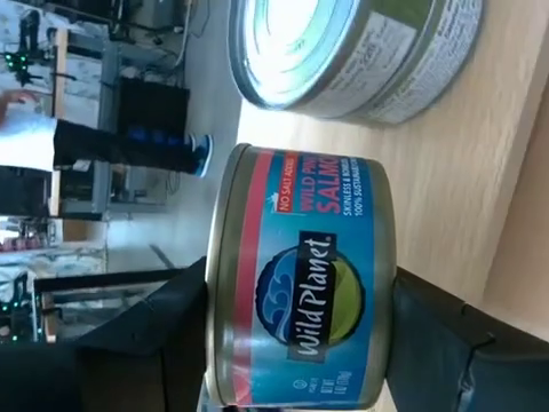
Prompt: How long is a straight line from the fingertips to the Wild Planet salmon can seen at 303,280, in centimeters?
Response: 2.8

